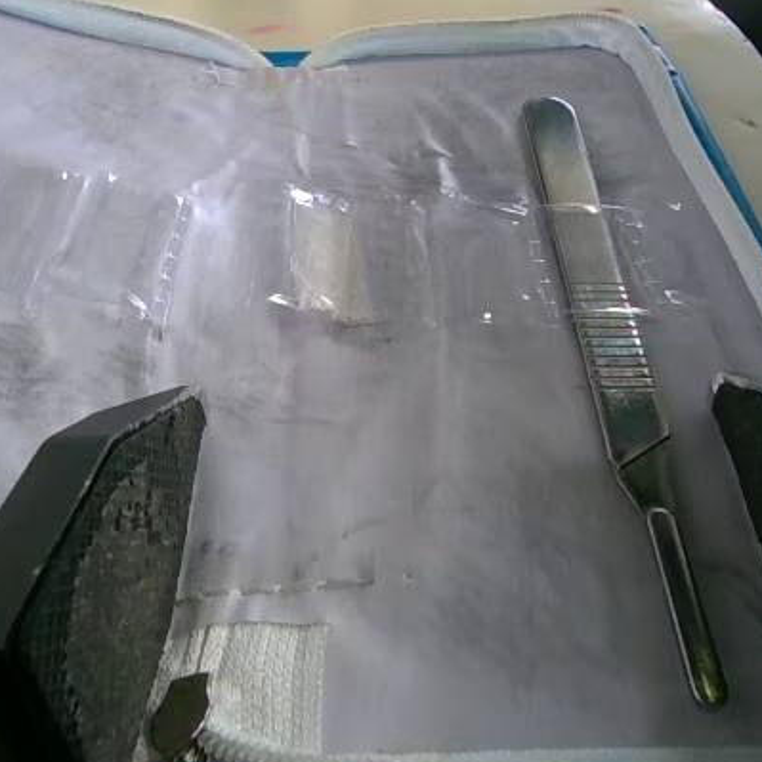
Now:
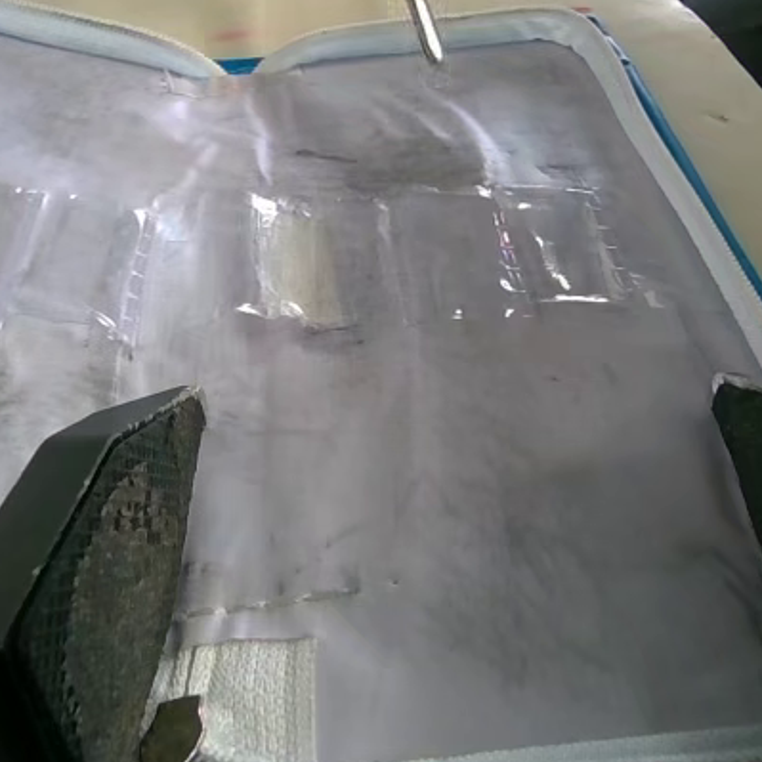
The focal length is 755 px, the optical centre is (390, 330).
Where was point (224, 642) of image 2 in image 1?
[237, 623]
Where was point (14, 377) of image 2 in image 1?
[48, 355]
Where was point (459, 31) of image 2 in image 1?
[506, 35]
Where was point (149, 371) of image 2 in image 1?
[179, 353]
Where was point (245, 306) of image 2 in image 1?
[276, 296]
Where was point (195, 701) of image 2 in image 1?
[205, 678]
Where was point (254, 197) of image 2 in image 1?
[292, 189]
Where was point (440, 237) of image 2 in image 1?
[473, 239]
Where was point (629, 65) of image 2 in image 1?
[676, 76]
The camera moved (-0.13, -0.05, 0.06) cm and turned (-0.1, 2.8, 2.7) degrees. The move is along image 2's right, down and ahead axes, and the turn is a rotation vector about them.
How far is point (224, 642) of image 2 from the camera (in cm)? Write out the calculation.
Same point in image 1: (237, 623)
Lens distortion: small
Without the rotation = (237, 623) rotated by (0.1, -2.8, -2.7) degrees = (212, 632)
Shift in x = 212 − 224 = -12 px
Pixels from centre = 212 − 390 = -178 px
Depth = (focal length × move right − pixels from centre × move ahead) ÷ shift = (755 × (-0.13) − (-178) × 0.06) ÷ (-12) = (-98.15 − (-10.68)) ÷ (-12) = -87.47 ÷ (-12) = 7.3 cm
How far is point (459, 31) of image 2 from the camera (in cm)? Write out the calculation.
Same point in image 1: (506, 35)
Lens distortion: small
Without the rotation = (506, 35) rotated by (0.1, -2.8, -2.7) degrees = (455, 31)
Shift in x = 455 − 459 = -4 px, too small to triangulate
Depth by eye ≈ 17.2 cm
